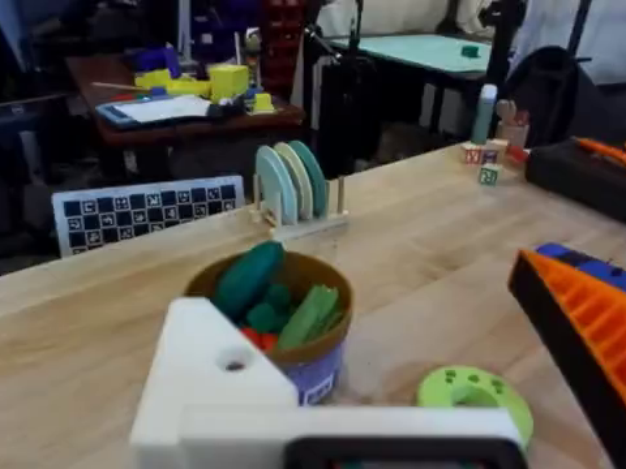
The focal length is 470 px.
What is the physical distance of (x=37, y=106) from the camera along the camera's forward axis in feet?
8.783

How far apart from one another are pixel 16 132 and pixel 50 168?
1.004 feet

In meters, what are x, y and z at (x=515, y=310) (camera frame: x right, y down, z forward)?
(0.223, 0.084, 0.533)

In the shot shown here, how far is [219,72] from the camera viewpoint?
161.1 centimetres

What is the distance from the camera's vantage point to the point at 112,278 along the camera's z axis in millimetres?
562

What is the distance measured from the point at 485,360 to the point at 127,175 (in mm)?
2466

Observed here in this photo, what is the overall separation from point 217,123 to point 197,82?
442mm

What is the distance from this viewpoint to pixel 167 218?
1608 mm

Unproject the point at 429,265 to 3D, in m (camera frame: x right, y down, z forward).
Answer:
(0.148, 0.039, 0.609)

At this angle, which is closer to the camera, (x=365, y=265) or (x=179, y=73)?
(x=365, y=265)

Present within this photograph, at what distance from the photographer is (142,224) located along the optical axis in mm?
1579

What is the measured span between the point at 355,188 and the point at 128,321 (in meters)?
0.455

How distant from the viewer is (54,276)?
0.558 metres

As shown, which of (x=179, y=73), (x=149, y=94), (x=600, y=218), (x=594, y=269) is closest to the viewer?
(x=594, y=269)

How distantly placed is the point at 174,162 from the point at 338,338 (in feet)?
4.376

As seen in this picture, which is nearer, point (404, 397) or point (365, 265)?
point (404, 397)

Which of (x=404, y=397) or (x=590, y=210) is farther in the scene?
(x=590, y=210)

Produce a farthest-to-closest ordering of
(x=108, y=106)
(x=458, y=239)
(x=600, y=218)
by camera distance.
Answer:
(x=108, y=106) → (x=600, y=218) → (x=458, y=239)

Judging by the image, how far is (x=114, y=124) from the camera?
139.0 centimetres

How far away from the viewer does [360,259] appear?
61.6 centimetres

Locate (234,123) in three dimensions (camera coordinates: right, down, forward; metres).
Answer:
(-0.256, -0.361, 1.533)

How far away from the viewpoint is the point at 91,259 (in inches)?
23.45

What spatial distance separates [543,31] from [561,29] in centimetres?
6.6
